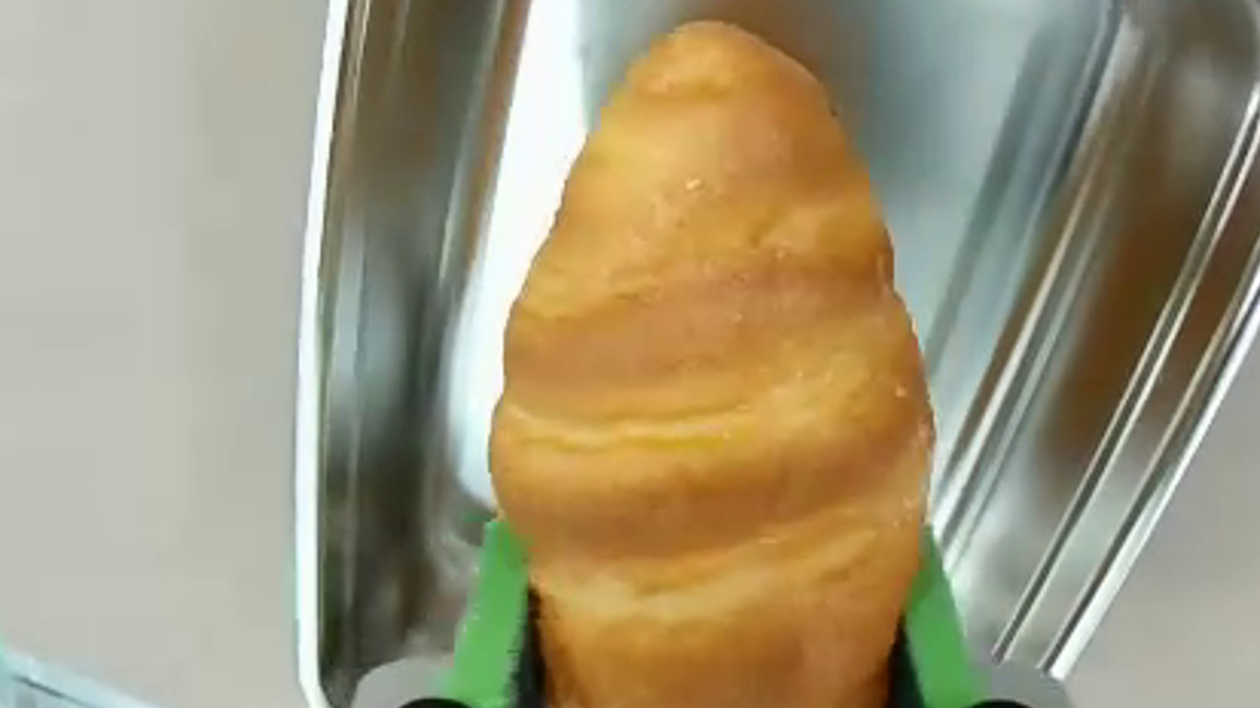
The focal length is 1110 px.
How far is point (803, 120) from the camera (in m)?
0.118
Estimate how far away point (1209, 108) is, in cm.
15.4
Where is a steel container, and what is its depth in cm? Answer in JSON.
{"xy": [1151, 108], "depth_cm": 17.3}
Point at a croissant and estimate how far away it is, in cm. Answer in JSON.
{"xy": [709, 382], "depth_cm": 11.5}
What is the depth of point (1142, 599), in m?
0.238
